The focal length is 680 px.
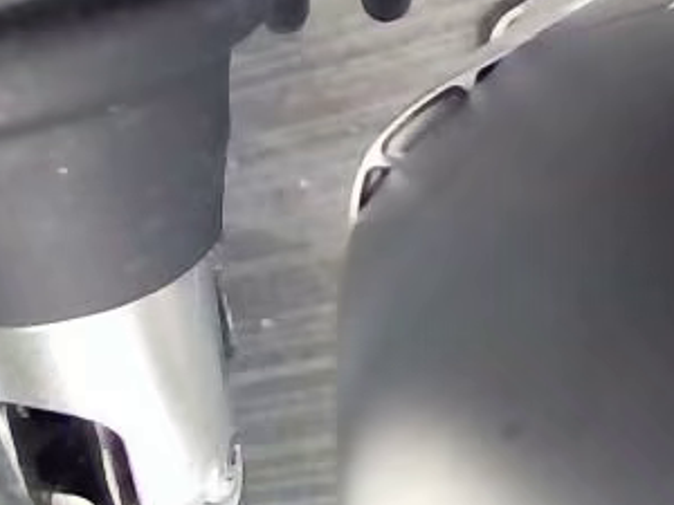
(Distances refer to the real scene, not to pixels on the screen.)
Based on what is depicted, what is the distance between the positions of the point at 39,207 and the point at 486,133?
63 millimetres

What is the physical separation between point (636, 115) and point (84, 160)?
0.058 meters

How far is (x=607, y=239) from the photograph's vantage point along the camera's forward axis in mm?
70

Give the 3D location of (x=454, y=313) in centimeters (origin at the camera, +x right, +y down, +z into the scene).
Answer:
(1.3, 0.7, 7.9)

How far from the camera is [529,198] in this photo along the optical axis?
78 millimetres

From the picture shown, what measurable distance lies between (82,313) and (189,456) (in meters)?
0.020

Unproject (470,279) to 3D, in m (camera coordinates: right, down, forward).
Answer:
(0.015, 0.003, 0.078)

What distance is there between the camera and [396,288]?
0.086 metres

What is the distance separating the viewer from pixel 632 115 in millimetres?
74

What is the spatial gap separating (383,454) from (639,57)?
0.180 feet

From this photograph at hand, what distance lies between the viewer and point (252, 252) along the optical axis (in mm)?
679

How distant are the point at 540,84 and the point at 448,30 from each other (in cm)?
51.5

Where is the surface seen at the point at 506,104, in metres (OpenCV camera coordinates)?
(0.024, -0.021, 0.094)

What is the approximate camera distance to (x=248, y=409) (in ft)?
2.431

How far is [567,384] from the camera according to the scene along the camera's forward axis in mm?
68

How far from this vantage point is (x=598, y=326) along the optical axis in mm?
68

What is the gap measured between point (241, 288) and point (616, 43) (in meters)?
0.628

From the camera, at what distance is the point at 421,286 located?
83mm
